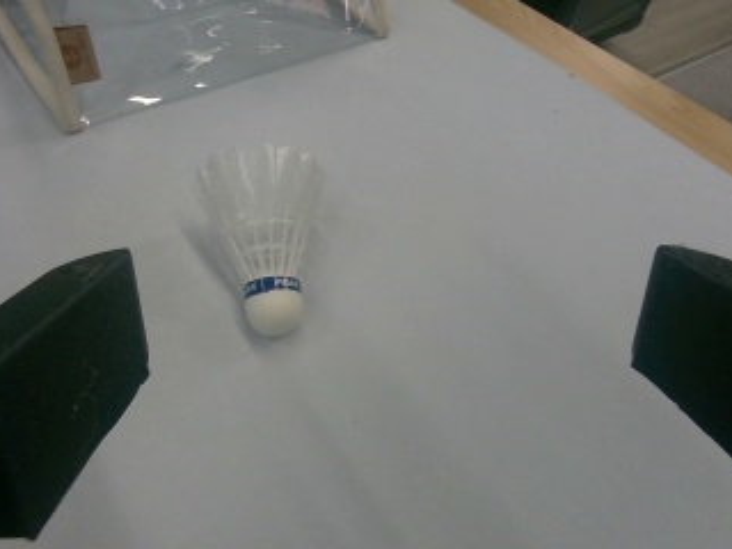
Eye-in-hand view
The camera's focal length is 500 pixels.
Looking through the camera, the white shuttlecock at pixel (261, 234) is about 0.220 m away.
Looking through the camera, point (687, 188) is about 0.319 m away.
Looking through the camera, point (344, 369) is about 0.222 m away.
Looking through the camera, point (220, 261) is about 0.251 m away.
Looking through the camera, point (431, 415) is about 0.213 m away.
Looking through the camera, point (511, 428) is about 0.213 m away.
